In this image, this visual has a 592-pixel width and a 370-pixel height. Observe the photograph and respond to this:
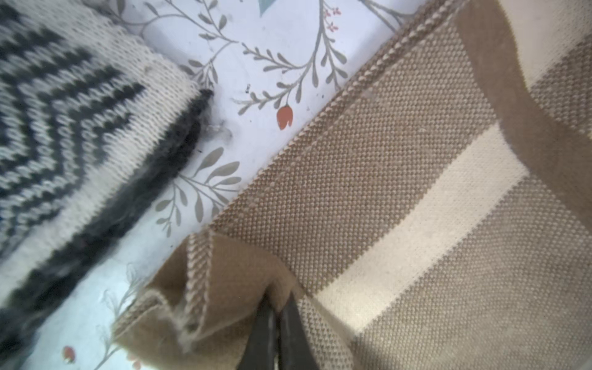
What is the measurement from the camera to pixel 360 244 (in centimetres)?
10.0

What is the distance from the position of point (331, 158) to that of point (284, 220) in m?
0.035

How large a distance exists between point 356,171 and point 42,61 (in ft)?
0.424

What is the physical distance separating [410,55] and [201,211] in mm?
115

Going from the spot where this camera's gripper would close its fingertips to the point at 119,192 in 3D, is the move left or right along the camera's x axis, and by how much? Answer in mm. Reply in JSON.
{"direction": "left", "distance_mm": 65}

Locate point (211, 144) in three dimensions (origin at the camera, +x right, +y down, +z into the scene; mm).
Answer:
(-33, -17, 95)

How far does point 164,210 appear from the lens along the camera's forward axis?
3.82 inches

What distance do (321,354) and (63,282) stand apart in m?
0.117

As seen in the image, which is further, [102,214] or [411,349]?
[411,349]

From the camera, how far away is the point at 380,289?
0.341 feet

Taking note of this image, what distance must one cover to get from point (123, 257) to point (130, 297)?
0.019 meters

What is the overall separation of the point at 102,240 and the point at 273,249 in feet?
0.237

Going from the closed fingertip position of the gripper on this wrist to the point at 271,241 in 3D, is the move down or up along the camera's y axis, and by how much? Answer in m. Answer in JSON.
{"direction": "up", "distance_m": 0.025}

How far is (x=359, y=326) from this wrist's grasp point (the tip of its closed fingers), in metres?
0.046

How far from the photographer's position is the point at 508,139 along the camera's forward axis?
9.7 centimetres

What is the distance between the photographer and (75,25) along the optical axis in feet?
0.252

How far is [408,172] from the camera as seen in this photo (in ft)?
0.314

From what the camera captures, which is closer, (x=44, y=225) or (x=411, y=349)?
(x=44, y=225)

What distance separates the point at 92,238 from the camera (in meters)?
0.081

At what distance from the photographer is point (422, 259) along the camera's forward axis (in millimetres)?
102

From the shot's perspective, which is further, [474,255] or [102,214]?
[474,255]

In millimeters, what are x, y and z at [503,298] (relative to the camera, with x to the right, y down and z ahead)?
(113, 55, 106)

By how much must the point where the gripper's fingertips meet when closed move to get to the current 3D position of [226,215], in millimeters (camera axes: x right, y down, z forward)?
(-26, -37, -1)

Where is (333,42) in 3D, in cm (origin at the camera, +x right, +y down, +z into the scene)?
(2.3, -6.1, 9.6)

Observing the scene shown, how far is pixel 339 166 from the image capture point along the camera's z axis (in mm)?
96
